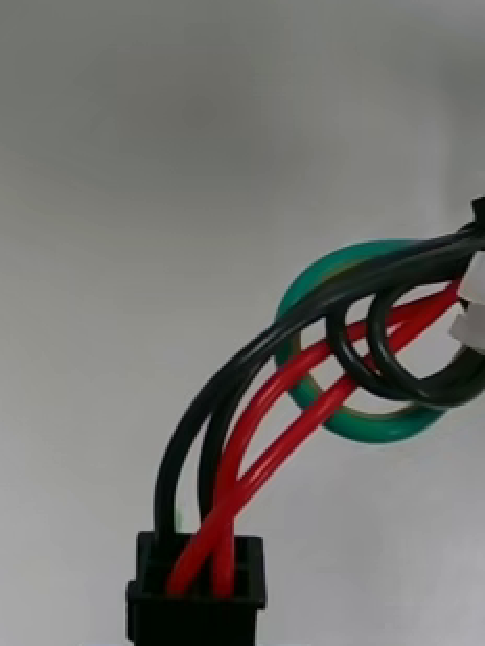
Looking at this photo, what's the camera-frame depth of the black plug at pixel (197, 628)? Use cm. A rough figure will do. approximately 9cm
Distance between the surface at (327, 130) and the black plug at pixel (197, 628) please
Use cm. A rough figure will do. approximately 15cm
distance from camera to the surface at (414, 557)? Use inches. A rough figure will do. approximately 9in
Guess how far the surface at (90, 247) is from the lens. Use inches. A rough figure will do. approximately 9in
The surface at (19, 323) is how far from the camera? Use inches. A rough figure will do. approximately 9in
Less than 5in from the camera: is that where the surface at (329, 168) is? no
